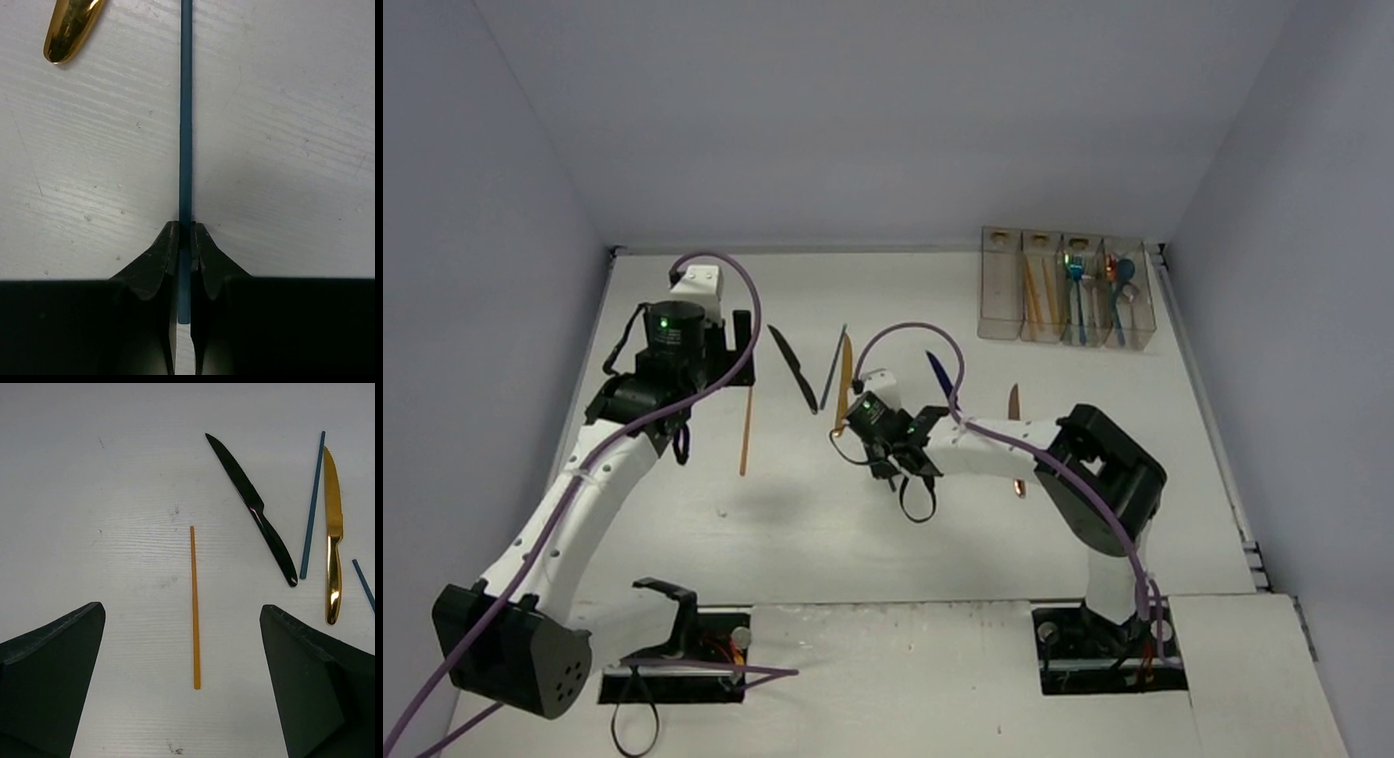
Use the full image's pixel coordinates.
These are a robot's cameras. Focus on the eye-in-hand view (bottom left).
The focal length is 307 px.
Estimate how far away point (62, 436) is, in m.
0.39
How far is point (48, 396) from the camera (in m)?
0.40
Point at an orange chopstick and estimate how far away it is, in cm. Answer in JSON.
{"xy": [194, 594], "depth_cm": 35.7}
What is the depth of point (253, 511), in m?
0.36
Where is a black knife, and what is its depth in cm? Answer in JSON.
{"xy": [252, 512], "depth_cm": 36.5}
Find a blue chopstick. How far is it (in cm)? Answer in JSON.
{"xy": [312, 505], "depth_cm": 36.5}
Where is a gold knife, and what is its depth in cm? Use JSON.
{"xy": [332, 531], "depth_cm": 35.9}
